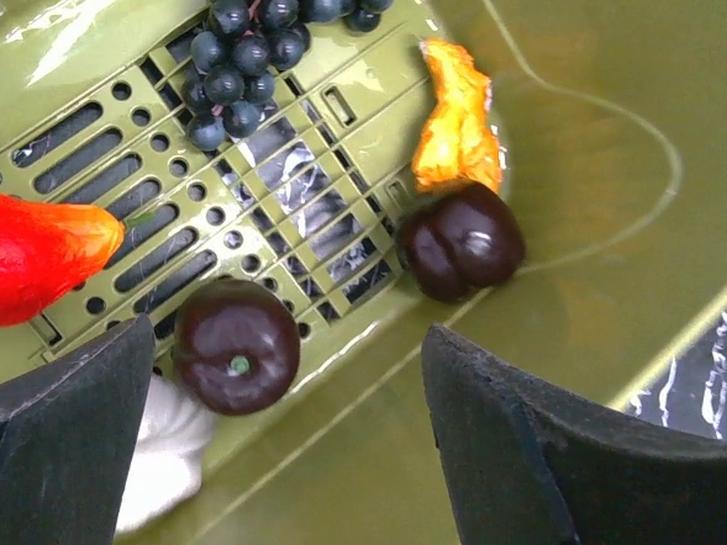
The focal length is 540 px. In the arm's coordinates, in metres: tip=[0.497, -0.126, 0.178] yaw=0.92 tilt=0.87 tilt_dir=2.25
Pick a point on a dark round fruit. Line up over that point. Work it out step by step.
Dark round fruit: pixel (237, 340)
Going straight down, the gripper lands at: (234, 301)
Error right in the picture ≈ 0.000 m
Error up in the picture ≈ -0.016 m
Picture right, in the arm's axes = (cos(yaw), sin(yaw)) = (cos(0.92), sin(0.92)) = (0.606, 0.796)
Picture up, in the arm's axes = (-sin(yaw), cos(yaw)) = (-0.796, 0.606)
Move = error right × picture right + error up × picture up = 0.000 × (0.606, 0.796) + (-0.016) × (-0.796, 0.606) = (0.013, -0.010) m
New position = tip + move = (0.497, -0.126) + (0.013, -0.010) = (0.510, -0.136) m
Distance to move = √(0.013² + (-0.010)²) = 0.016 m
Lined up already (within 0.02 m)? 0.016 < 0.02, so yes
